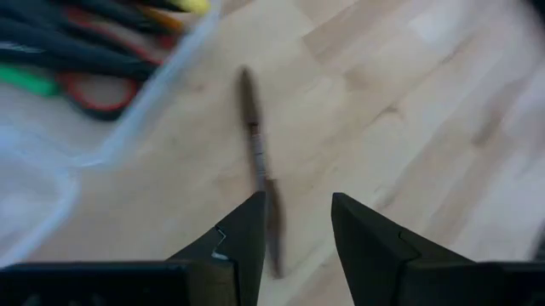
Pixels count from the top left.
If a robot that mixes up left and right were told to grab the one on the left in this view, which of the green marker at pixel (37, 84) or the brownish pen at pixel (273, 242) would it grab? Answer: the brownish pen
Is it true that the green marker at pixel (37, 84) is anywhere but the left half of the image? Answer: no
